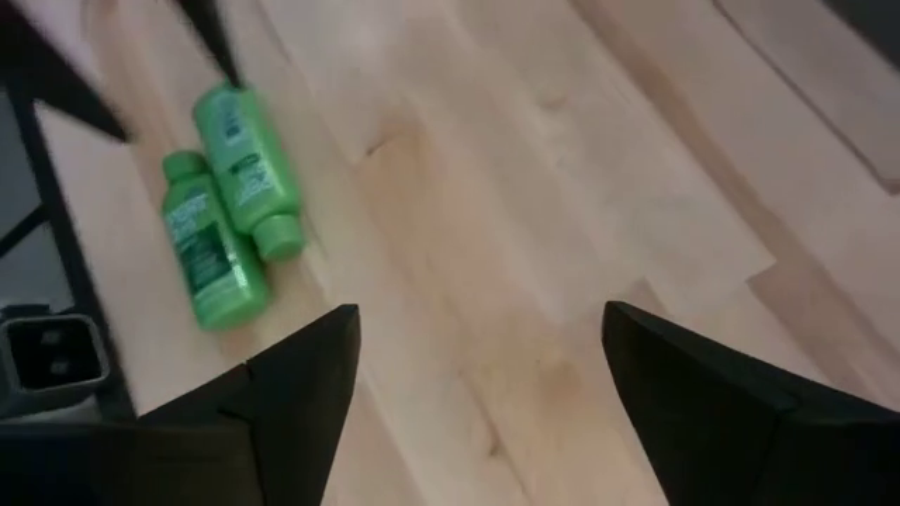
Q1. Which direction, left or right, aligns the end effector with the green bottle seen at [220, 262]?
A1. Left

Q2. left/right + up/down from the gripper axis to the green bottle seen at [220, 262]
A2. 12.3 centimetres left; 2.9 centimetres down

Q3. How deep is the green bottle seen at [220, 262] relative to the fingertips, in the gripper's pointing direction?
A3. 11.3 centimetres

